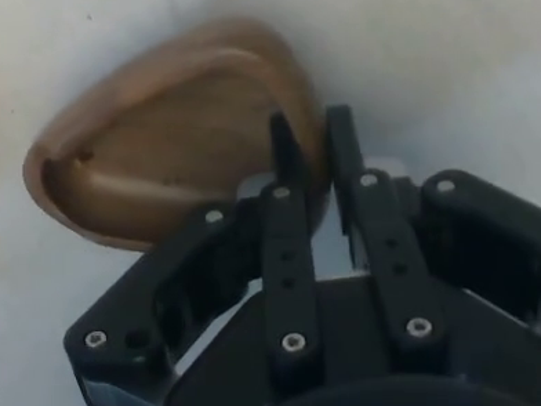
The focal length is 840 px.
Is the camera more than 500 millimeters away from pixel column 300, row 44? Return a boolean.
false
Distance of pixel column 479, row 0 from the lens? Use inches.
10.9 inches.
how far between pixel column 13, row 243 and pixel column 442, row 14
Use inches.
My estimate is 7.5 inches.
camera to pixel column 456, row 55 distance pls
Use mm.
Somewhere near 288 millimeters.
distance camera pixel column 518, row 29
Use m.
Close to 0.282 meters.
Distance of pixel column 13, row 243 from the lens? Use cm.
34.4 centimeters from the camera.
